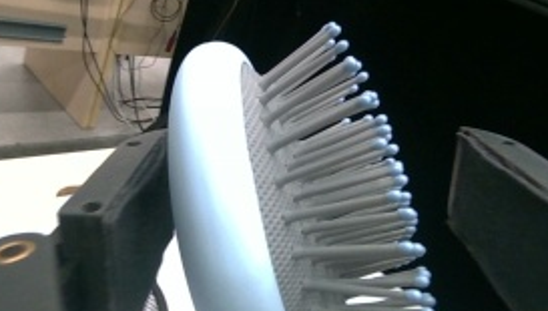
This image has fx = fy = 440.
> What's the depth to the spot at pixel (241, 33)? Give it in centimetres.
144.3 centimetres.
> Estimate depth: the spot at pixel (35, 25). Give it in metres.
1.325 metres.
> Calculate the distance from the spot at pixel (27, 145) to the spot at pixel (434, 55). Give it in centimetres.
131.5 centimetres.
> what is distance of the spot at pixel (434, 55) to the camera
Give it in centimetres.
115.1 centimetres.
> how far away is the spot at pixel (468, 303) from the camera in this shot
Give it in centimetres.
115.7 centimetres.
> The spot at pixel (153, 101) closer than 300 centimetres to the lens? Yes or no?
Yes.
